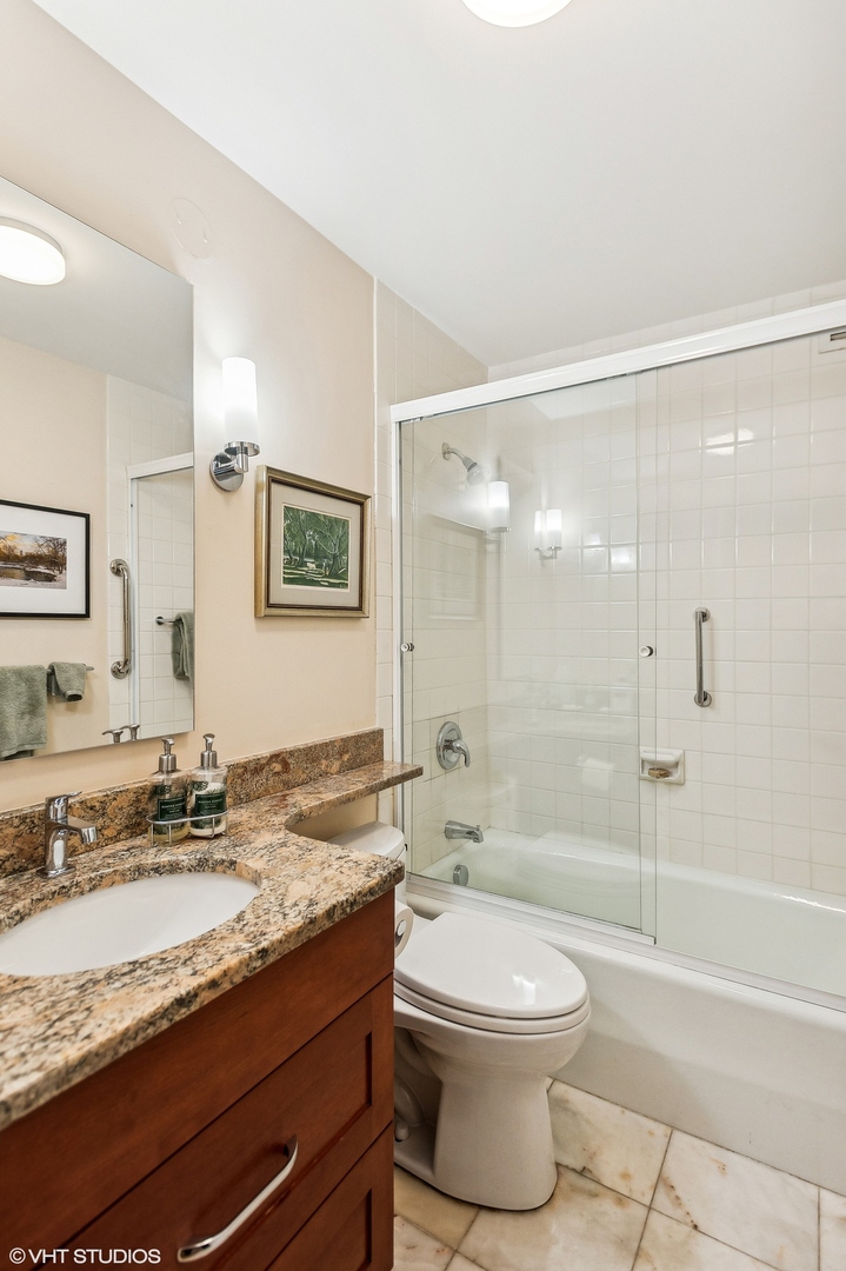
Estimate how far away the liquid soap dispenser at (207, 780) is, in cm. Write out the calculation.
Endpoints: (208, 734), (207, 837)
Actual size: about 21.5 cm
Size in the image = sqrt((208 - 207)^2 + (837 - 734)^2) = 103 px
Focal length: about 600 px
Distance from the camera = focal length * actual size / size in the image = 600 * 21.5 / 103 = 125.2 cm
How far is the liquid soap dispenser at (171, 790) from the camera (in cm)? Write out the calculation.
Endpoints: (169, 737), (169, 843)
Actual size: about 21.4 cm
Size in the image = 843 - 737 = 106 px
Distance from the camera = focal length * actual size / size in the image = 600 * 21.4 / 106 = 121.1 cm
